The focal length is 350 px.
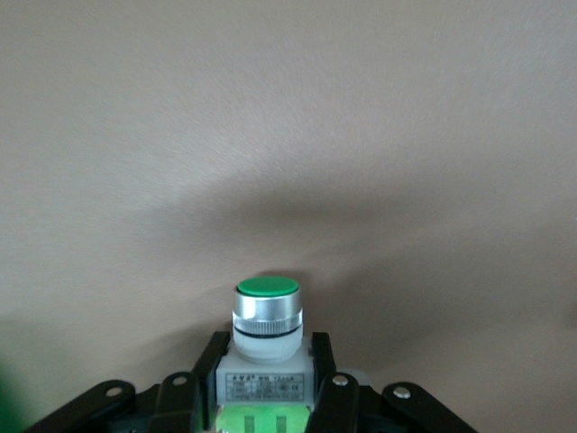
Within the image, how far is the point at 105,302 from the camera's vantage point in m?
0.17

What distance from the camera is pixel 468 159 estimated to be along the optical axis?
17.1 centimetres

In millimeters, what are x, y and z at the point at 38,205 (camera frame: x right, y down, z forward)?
(-122, -7, 166)

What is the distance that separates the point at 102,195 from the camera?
0.17m

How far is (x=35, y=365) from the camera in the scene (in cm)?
17.3

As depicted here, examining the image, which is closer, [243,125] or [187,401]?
[187,401]

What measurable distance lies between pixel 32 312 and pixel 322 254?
14.6 centimetres

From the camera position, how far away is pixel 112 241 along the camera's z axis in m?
0.17

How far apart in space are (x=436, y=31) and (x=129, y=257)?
184 millimetres

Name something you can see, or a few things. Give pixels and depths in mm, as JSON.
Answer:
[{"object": "green button", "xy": [268, 311], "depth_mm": 129}]

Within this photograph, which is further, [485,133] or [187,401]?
[485,133]

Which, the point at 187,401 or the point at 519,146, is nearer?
the point at 187,401

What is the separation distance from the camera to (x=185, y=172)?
167 millimetres

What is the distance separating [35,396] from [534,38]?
0.30 metres

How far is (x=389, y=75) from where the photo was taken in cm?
16.6

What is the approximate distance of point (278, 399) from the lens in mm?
124

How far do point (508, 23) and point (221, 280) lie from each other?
0.608 feet

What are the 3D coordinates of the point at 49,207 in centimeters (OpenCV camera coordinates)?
(-11.7, -0.6, 16.7)
